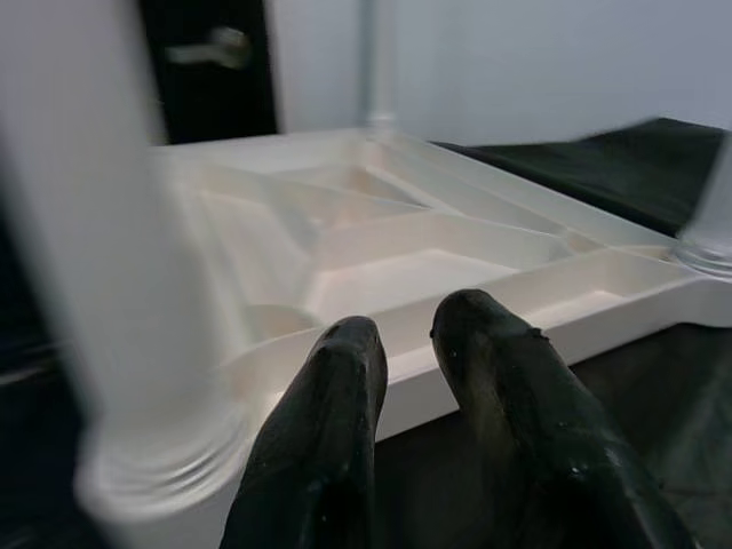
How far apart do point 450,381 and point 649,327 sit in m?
0.234

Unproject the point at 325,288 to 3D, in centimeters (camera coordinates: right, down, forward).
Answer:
(-3.4, 1.1, 32.0)

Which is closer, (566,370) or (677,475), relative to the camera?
(566,370)

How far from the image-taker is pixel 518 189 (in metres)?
0.432

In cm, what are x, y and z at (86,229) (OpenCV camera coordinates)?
(-6.8, -1.0, 10.8)

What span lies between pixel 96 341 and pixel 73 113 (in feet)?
0.190

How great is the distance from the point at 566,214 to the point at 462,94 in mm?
435

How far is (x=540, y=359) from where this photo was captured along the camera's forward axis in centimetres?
7.0

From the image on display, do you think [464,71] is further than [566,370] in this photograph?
Yes

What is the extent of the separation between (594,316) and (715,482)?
8.9cm

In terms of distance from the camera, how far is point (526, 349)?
0.073 m

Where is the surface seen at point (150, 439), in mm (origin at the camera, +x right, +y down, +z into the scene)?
(-69, 51, 141)

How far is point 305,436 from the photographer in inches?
2.43

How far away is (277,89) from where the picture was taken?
744 millimetres

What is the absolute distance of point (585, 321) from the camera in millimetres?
248

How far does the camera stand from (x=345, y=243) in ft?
1.172

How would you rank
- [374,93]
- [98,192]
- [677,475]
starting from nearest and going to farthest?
[98,192]
[677,475]
[374,93]

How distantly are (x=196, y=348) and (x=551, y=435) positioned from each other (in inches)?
4.43

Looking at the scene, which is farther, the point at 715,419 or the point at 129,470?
the point at 715,419

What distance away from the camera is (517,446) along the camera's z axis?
0.199ft

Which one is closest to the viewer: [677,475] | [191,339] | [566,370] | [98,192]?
[566,370]

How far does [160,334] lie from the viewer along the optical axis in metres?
0.130

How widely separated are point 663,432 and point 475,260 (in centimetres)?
17.5
